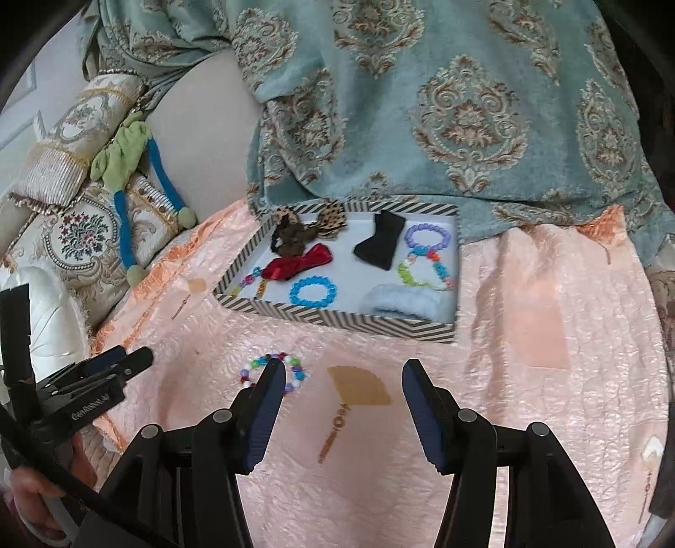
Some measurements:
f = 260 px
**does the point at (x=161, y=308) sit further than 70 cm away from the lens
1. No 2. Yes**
1. No

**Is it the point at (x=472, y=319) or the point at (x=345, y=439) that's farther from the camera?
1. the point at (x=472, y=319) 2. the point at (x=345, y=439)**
1. the point at (x=472, y=319)

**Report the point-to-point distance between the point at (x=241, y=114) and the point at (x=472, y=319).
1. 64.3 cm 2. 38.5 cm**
1. 64.3 cm

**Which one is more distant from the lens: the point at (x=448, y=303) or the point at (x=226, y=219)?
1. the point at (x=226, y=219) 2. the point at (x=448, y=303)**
1. the point at (x=226, y=219)

